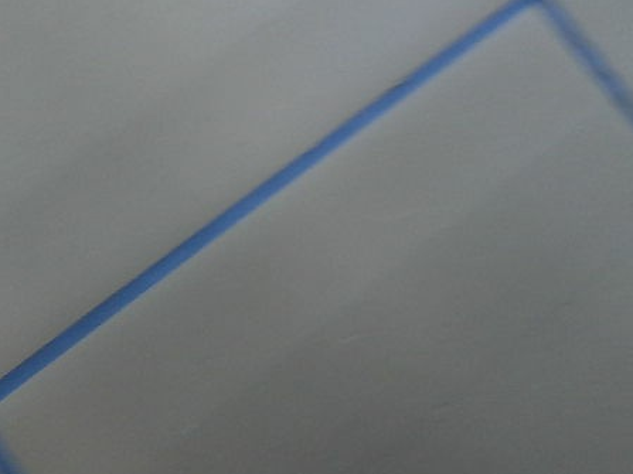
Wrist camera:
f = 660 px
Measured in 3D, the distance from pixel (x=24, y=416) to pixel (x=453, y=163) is 11.2 in.
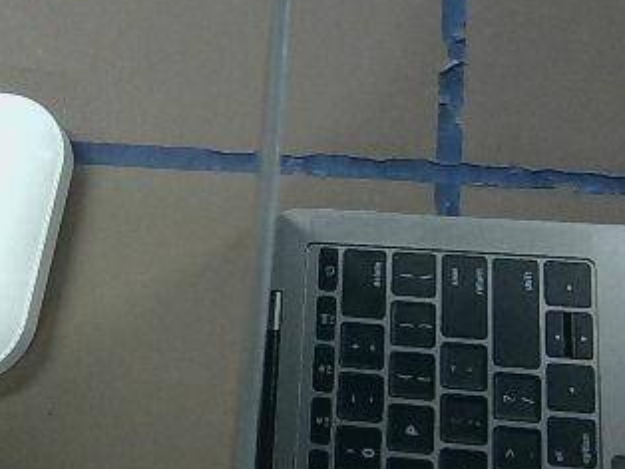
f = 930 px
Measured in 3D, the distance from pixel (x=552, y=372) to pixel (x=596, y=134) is 3.8 in.
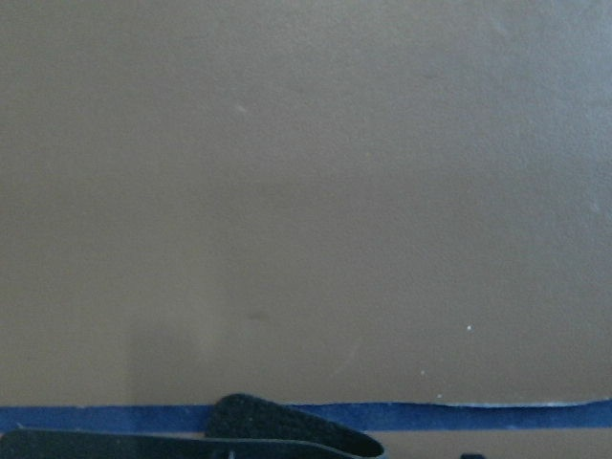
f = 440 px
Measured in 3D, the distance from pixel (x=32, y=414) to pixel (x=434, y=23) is 7.9 in.
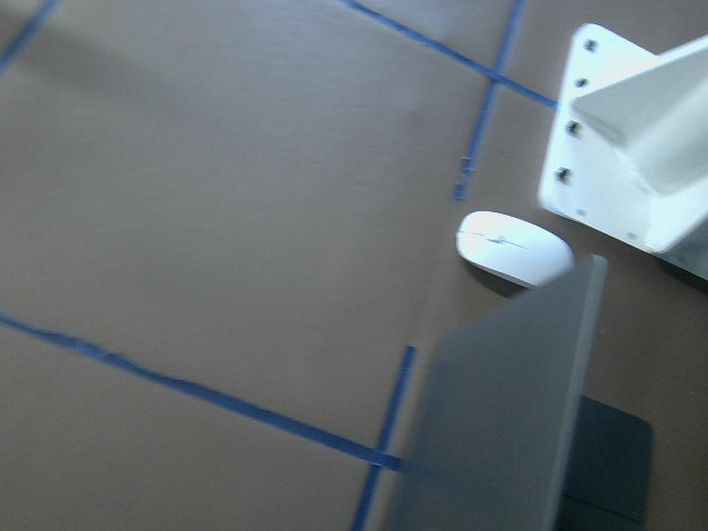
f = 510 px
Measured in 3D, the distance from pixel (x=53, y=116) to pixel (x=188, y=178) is 4.4 in.
